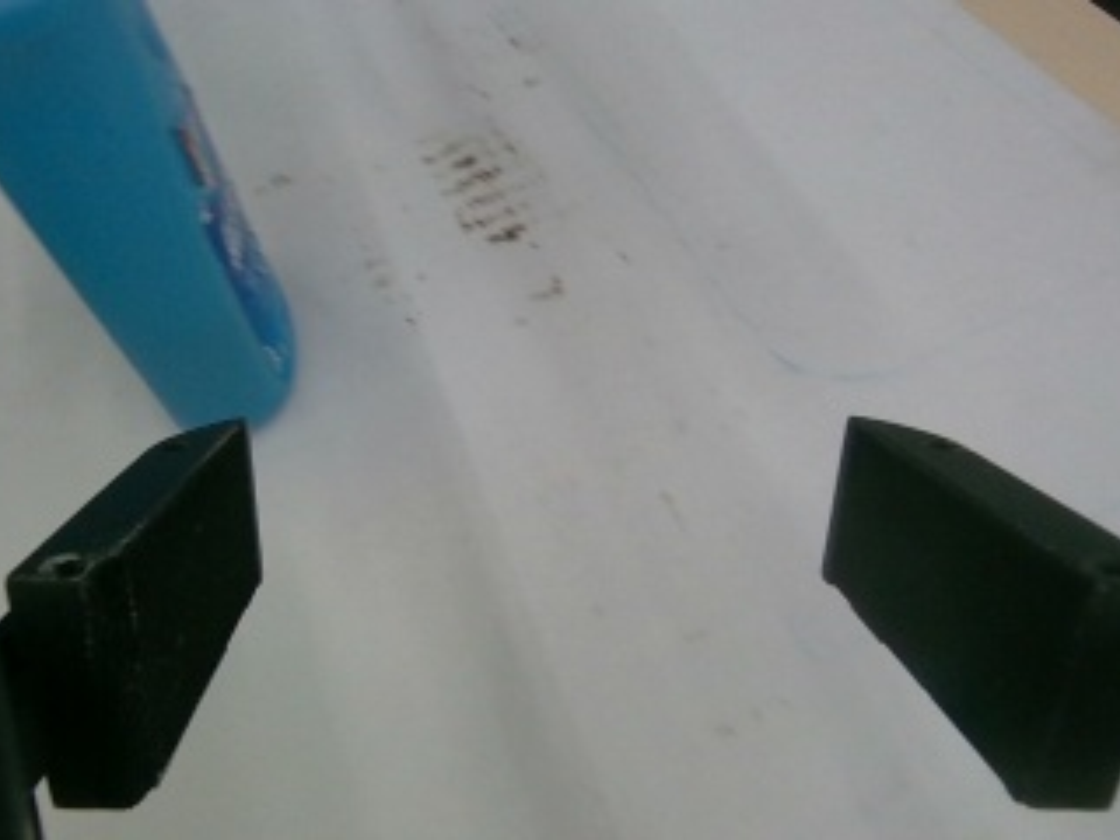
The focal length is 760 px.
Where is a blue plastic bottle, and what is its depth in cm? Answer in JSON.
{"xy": [54, 78], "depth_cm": 14.7}
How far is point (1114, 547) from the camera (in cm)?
6.7
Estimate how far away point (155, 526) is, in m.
0.073
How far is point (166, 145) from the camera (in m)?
0.173
